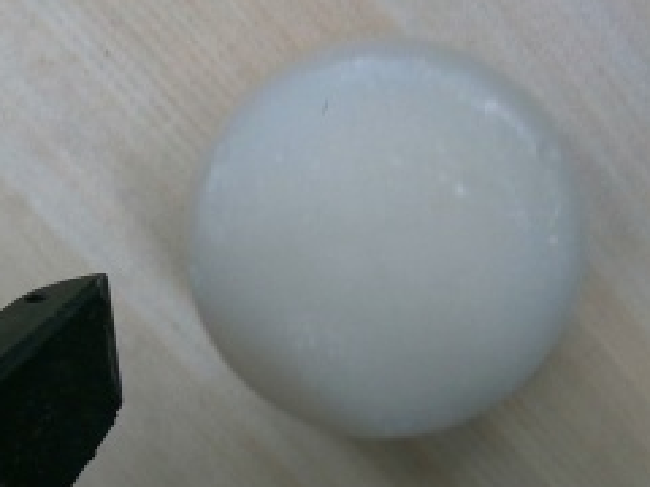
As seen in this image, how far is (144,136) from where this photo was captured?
0.408 feet

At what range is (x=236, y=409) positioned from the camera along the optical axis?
0.134 metres

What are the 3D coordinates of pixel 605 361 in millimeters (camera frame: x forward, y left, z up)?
(129, -63, -27)

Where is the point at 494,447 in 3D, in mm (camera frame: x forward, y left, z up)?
(133, -39, -47)

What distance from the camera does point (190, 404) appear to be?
0.134 metres

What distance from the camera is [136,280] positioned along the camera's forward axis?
13.0 cm

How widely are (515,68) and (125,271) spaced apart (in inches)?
3.65

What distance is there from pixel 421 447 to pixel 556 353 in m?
0.038

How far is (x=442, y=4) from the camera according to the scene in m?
0.118

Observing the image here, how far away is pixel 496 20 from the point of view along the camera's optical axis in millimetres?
118

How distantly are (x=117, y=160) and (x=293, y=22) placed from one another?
4.6 cm

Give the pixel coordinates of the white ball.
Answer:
(388,239)

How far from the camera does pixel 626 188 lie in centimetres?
12.2

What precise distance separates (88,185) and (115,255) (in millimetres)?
16

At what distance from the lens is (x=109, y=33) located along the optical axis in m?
0.121
